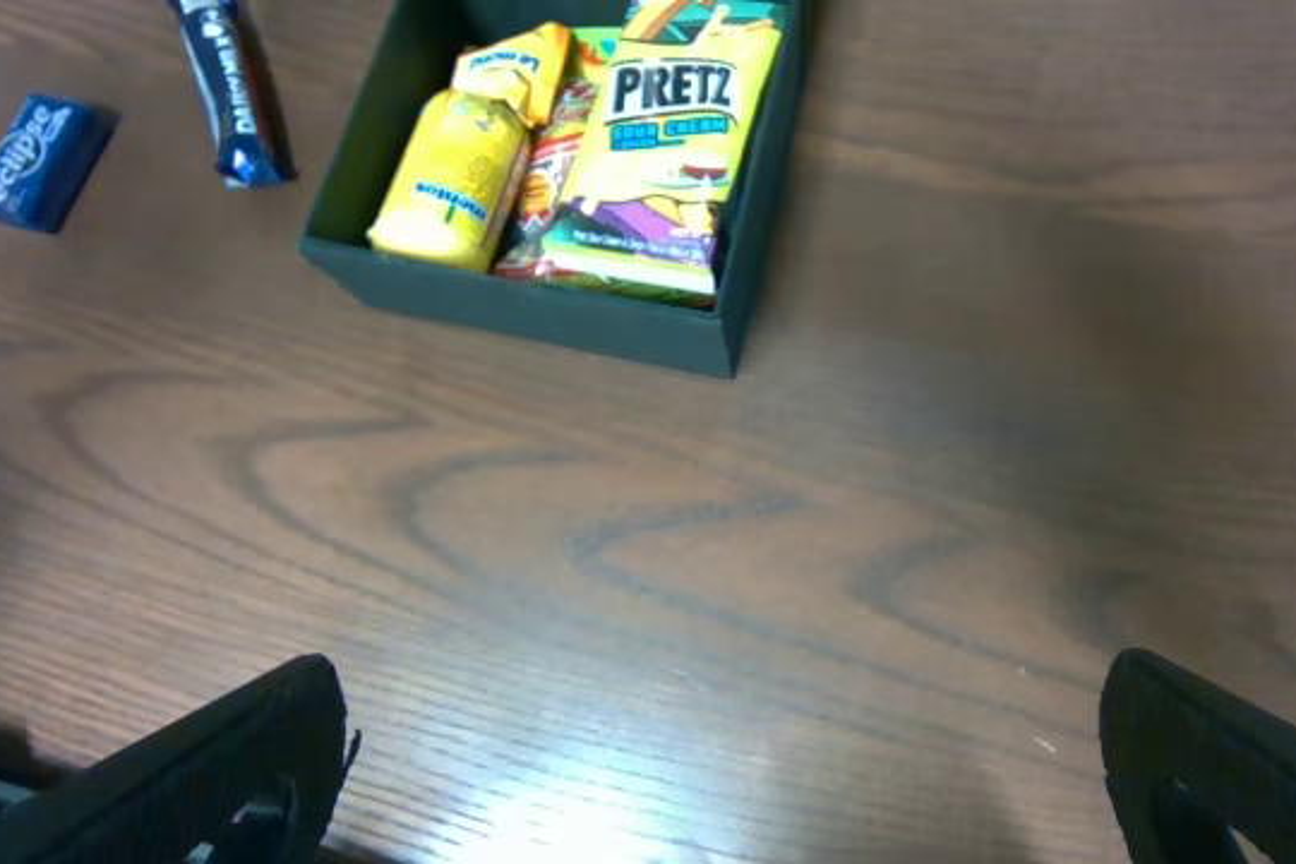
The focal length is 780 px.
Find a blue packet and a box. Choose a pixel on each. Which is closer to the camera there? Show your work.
Blue packet: at (49, 152), depth: about 43.5 cm
Box: at (646, 332), depth: about 35.3 cm
Compare the depths: 35.3 < 43.5
Answer: box
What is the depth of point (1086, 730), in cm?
34.2
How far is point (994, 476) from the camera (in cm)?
37.3
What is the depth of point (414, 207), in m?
0.365
